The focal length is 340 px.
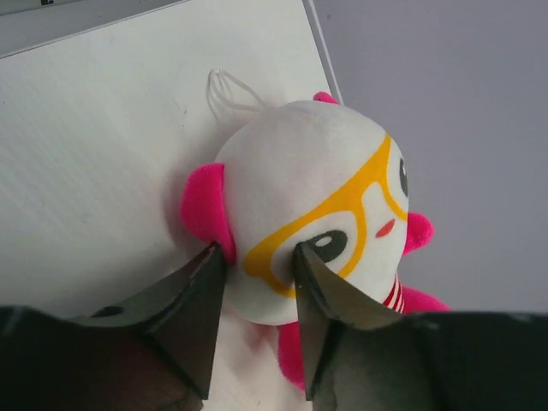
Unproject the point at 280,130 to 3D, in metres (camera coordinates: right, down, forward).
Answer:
(0.003, -0.033, 0.143)

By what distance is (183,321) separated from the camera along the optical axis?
8.0 centimetres

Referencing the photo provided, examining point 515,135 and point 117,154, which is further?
point 515,135

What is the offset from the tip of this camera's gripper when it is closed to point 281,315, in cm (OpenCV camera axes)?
(0.9, 3.1, 0.2)

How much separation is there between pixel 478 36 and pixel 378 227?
0.818 ft

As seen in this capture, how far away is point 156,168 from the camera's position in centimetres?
14.3

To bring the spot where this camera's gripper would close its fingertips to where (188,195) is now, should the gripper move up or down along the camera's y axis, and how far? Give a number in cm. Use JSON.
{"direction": "up", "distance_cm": 2.3}

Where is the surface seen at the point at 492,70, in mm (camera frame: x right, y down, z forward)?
(199, -125, 300)

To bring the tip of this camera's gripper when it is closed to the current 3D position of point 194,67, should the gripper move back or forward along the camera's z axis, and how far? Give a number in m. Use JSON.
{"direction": "forward", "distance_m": 0.019}

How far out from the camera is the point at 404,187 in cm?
16.1

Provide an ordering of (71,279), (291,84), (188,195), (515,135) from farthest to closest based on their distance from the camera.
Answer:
(515,135)
(291,84)
(188,195)
(71,279)

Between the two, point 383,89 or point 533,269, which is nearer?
point 383,89

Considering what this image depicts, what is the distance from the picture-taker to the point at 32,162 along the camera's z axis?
0.337 ft

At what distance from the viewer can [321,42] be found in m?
0.341

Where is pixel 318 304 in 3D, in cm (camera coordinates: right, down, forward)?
(1.1, 2.3, 8.0)

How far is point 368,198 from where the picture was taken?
0.143 m

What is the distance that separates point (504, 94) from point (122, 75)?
0.330 meters

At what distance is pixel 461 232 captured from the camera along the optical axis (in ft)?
1.352

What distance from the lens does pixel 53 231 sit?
106 millimetres

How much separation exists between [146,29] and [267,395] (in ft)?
0.658

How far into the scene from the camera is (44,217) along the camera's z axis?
4.11 inches

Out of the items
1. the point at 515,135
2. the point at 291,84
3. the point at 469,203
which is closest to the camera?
the point at 291,84

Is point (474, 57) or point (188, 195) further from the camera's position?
point (474, 57)

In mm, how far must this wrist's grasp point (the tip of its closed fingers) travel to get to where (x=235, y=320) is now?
52

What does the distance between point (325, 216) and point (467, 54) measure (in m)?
0.267

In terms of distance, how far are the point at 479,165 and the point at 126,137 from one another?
0.358 metres

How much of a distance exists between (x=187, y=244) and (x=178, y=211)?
0.016 metres
